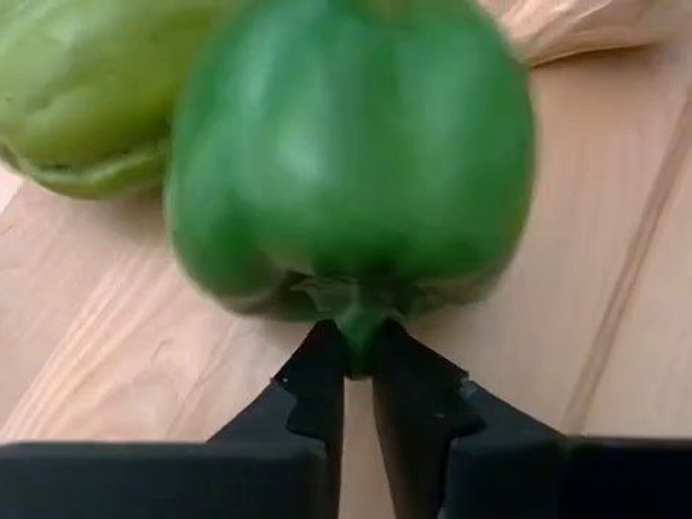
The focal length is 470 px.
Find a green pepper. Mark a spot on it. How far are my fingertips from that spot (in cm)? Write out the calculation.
Where the fingertips would meet: at (349, 345), depth ≈ 11.0 cm
Green pepper: at (349, 182), depth ≈ 7.9 cm
Forward = object depth - fingertip depth = 7.9 - 11.0 = -3.1 cm
Right of the fingertips ≈ -0.3 cm
Down from the fingertips ≈ -3.3 cm
Straight-line distance = √(forward² + right² + down²) = √((-3.1)² + (-0.3)² + (-3.3)²) = 4.5 cm
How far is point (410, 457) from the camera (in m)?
0.070
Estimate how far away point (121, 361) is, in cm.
14.0
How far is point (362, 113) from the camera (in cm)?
8.0
